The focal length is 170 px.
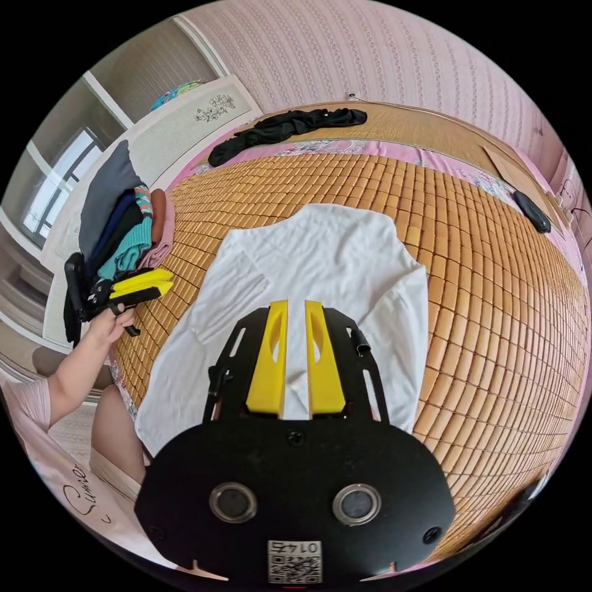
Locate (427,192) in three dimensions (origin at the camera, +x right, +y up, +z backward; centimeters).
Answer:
(25.0, 21.1, -23.3)

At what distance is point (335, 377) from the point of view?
6.8cm

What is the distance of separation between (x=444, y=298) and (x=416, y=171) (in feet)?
0.999

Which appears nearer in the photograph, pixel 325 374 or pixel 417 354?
pixel 325 374

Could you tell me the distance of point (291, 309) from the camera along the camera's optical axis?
0.233m

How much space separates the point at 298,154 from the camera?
40.0cm

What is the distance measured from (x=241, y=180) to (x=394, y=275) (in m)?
0.483

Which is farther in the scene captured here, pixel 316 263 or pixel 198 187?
pixel 198 187

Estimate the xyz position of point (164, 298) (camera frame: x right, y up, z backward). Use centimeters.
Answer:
(-30.6, 1.2, -33.2)

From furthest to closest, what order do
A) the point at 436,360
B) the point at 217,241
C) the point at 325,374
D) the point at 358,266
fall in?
the point at 217,241 > the point at 358,266 > the point at 436,360 > the point at 325,374

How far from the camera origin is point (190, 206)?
0.478 meters

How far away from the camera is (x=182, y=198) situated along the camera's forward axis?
55.0 centimetres

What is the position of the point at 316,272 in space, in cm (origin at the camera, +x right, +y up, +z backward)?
(2.7, 4.3, -23.9)

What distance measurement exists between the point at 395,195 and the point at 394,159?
0.534ft

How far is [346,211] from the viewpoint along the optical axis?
0.811 ft

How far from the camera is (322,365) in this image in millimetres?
73

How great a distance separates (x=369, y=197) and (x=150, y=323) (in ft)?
1.752

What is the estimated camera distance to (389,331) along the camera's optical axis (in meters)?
0.184

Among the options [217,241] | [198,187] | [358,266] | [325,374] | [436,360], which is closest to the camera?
[325,374]

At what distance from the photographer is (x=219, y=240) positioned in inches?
13.19

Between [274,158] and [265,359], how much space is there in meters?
0.592

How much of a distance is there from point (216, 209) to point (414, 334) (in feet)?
1.627

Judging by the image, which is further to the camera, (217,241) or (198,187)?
(198,187)
